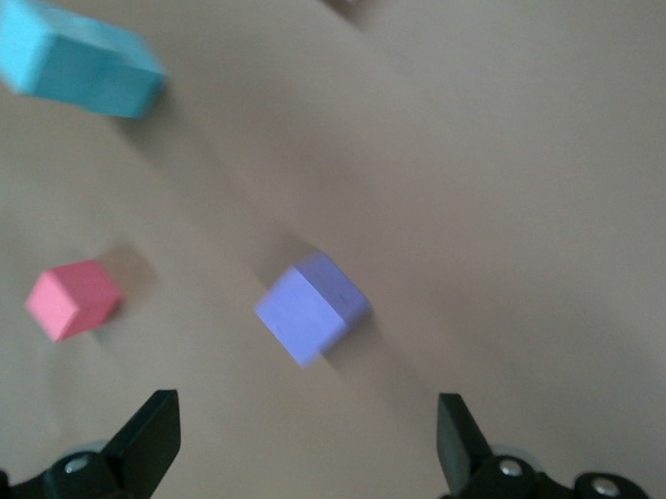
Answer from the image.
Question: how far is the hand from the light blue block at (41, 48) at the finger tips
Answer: 14.2 inches.

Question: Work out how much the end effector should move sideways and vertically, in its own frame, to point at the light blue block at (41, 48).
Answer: 8.8 inches left; 7.5 inches up.

